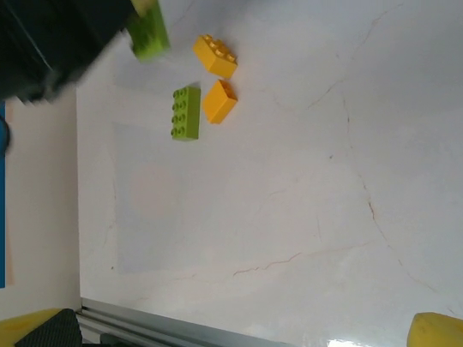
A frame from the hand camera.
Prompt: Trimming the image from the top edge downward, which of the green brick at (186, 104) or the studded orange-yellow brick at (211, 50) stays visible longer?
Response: The green brick.

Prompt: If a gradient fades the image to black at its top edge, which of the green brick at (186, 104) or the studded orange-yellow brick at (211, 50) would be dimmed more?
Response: The studded orange-yellow brick.

